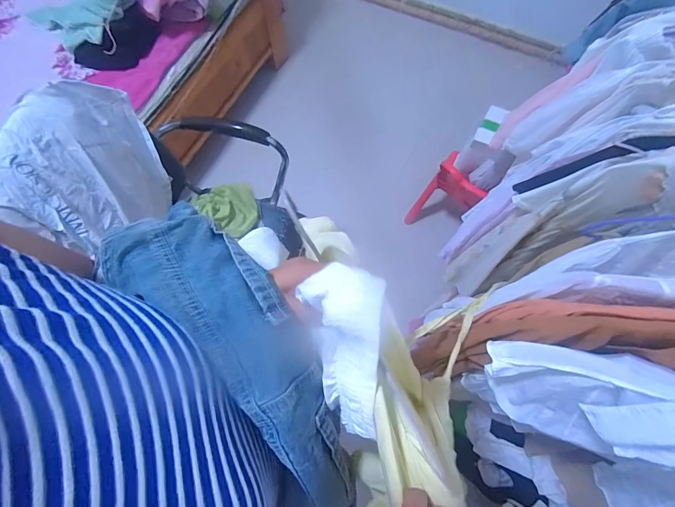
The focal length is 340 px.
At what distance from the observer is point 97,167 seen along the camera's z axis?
0.812 m

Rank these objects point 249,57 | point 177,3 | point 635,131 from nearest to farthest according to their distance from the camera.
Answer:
point 635,131 → point 177,3 → point 249,57

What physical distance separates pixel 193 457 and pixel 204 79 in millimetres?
1623

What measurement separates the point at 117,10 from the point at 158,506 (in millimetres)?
1585

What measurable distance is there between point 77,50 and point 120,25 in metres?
0.222

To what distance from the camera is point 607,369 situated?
0.406 m

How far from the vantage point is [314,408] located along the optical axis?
298 mm

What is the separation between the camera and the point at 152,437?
0.671 ft

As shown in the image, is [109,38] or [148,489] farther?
[109,38]

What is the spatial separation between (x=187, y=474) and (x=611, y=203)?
2.182ft

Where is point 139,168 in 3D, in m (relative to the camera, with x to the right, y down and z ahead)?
(-0.522, -0.223, 0.895)

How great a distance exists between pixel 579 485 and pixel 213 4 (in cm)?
200.1

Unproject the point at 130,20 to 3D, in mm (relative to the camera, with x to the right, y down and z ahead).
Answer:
(-784, -884, 1288)

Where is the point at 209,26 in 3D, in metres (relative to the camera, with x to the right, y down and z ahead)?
(-0.532, -0.943, 1.414)

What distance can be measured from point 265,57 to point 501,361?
1747 mm

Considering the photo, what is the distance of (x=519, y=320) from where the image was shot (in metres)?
0.546

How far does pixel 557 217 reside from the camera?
24.31 inches

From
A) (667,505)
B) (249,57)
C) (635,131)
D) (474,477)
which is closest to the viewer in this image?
(635,131)

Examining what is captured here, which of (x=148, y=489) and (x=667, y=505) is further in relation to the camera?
(x=667, y=505)

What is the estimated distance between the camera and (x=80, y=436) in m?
0.174

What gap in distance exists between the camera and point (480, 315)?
2.168ft

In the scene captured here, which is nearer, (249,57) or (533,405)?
(533,405)

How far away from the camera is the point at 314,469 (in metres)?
0.292
